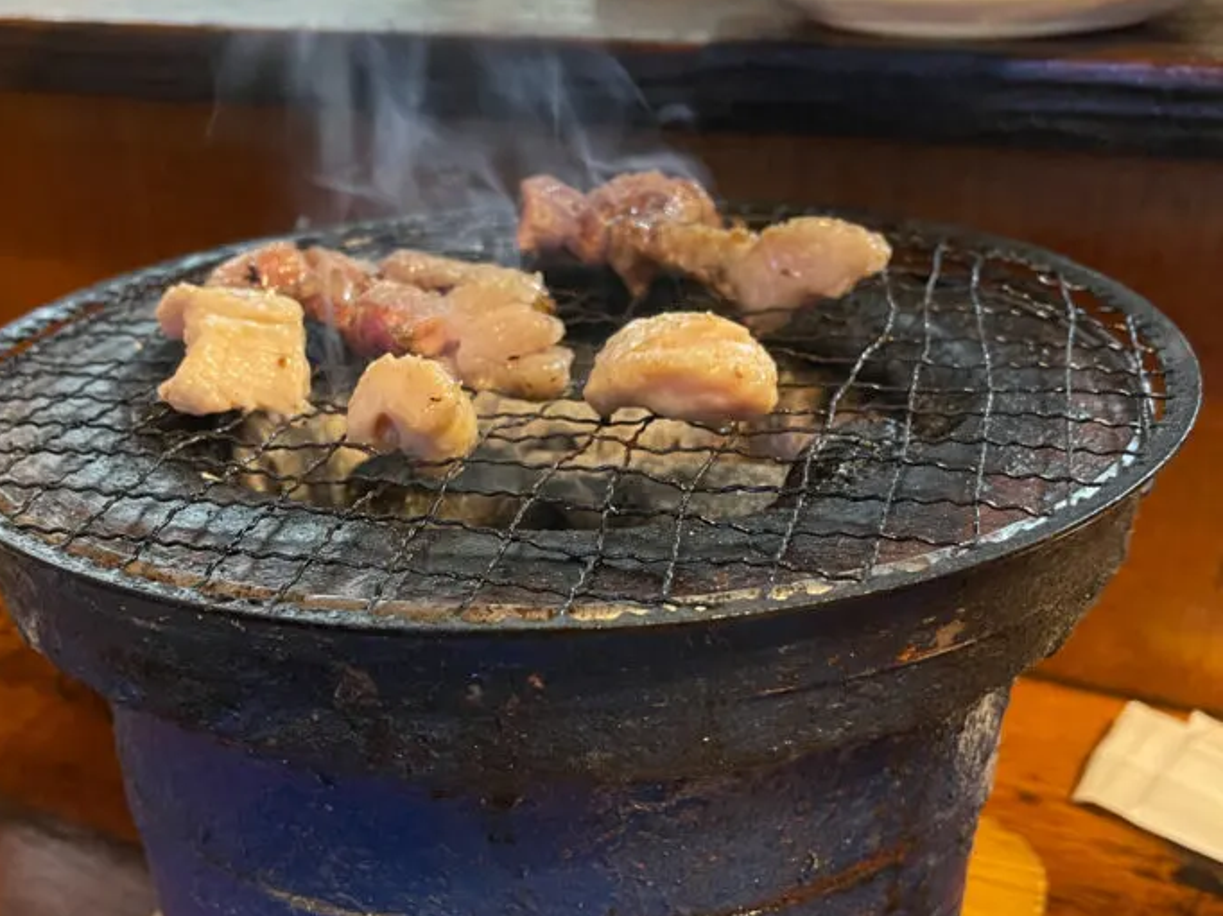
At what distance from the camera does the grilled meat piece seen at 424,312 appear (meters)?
about 0.503 m

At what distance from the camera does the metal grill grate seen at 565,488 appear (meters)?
about 0.490 m

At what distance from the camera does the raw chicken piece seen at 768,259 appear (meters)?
about 0.516 m

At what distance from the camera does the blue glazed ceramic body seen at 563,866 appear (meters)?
about 0.434 m

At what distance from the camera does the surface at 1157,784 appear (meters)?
about 0.679 m

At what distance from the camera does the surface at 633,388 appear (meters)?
about 0.459 m

